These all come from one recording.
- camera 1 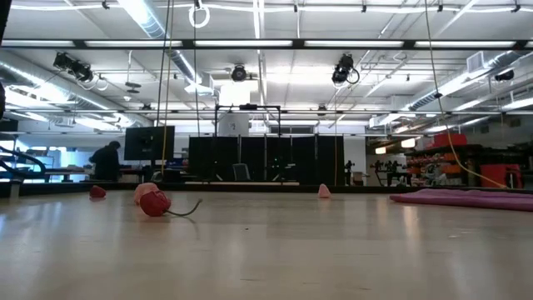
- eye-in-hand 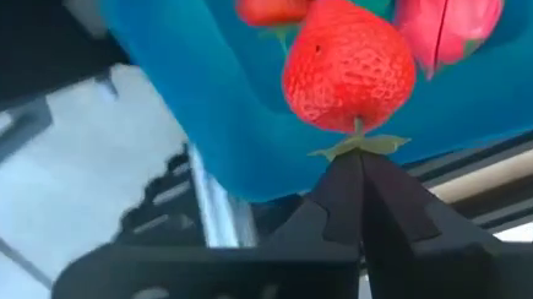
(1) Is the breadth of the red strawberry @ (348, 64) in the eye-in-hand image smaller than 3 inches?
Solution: yes
